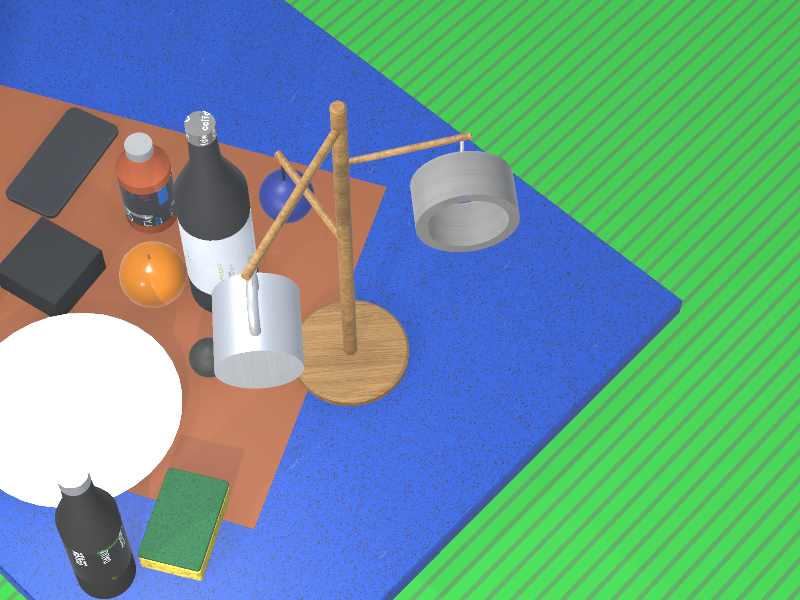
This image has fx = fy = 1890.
Q1. I'd like to know the distance between the surface at (167, 104) and the sponge at (184, 524).
(a) 0.28 metres
(b) 0.55 metres
A1. (b)

Q2. How far away does the phone at (62, 162) sit from the point where this was shot?
(a) 0.21 metres
(b) 1.00 metres
(c) 0.46 metres
(d) 2.15 metres
A2. (d)

Q3. Tell me the distance between the camera and the mug at (257, 331).
(a) 0.50 metres
(b) 1.10 metres
(c) 0.74 metres
(d) 1.62 metres
A3. (d)

Q4. Along the viewing direction, how far away is the sponge at (184, 524)?
(a) 1.90 metres
(b) 2.68 metres
A4. (a)

